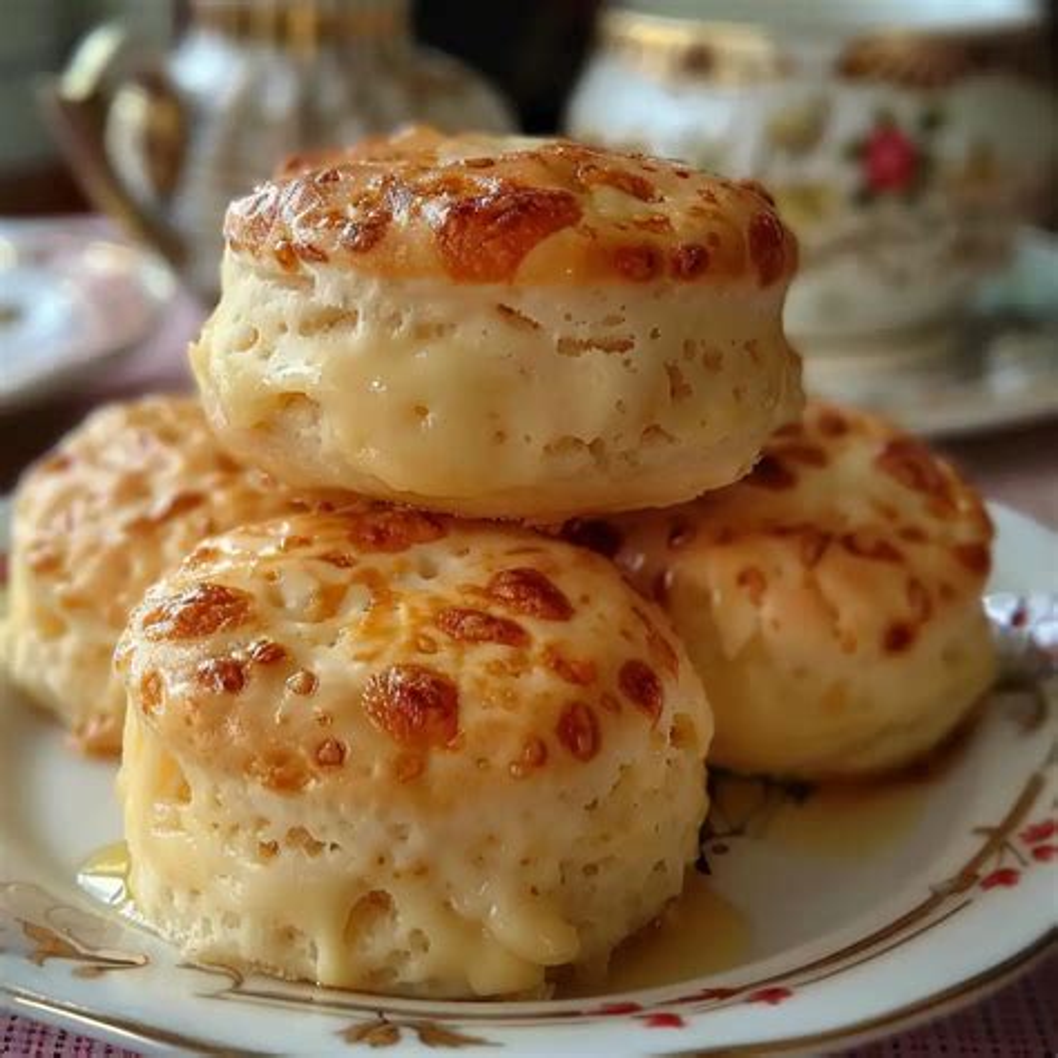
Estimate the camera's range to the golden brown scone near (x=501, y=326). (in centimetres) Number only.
28
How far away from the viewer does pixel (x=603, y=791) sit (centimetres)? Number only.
27
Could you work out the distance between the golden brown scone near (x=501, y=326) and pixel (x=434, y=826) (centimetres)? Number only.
5
